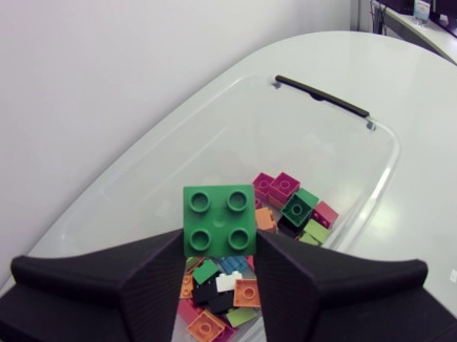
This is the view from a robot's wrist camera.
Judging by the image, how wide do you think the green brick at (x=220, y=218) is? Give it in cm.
3.1 cm
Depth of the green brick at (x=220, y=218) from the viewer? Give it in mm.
100 mm
